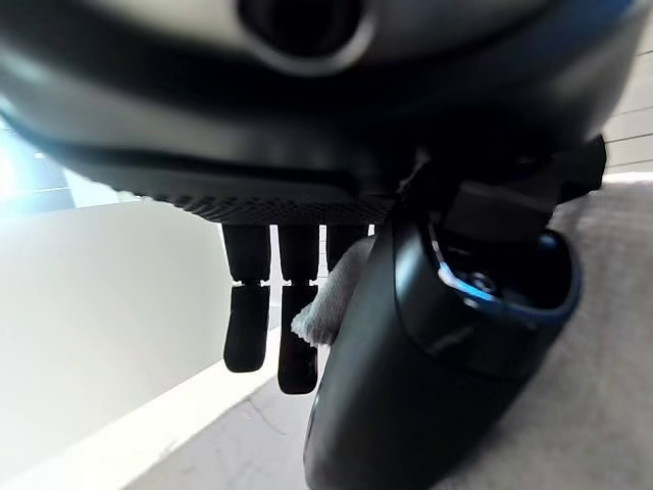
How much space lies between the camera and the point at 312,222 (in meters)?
0.103

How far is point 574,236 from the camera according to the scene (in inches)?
2.68

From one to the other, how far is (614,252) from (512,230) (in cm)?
2.4

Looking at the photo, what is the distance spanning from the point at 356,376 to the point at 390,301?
0.022 m

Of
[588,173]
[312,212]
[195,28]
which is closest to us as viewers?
[195,28]

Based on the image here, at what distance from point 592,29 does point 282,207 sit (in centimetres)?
7.1

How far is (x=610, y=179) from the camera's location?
70 mm

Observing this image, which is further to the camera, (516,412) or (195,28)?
(516,412)

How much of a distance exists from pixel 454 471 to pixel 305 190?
7.5 centimetres

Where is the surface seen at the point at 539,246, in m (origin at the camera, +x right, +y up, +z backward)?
(0.040, 0.002, -0.062)

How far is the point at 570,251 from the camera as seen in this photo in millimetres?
61

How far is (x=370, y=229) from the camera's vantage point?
12.9 cm

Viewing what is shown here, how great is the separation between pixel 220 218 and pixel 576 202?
99 mm

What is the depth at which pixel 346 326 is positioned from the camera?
78 millimetres

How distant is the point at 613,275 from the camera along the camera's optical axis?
0.208ft

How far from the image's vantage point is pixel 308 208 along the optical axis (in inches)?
3.45

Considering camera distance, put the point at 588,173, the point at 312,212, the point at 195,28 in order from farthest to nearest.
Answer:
the point at 312,212 > the point at 588,173 > the point at 195,28

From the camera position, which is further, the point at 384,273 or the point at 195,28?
the point at 384,273

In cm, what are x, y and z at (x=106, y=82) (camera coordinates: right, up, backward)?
(-3.5, 2.6, -4.6)

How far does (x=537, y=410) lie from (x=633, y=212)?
1.93 inches

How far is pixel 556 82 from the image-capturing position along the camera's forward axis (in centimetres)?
4.8

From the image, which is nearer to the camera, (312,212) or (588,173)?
(588,173)

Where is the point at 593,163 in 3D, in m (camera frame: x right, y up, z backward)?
(0.052, 0.019, -0.063)
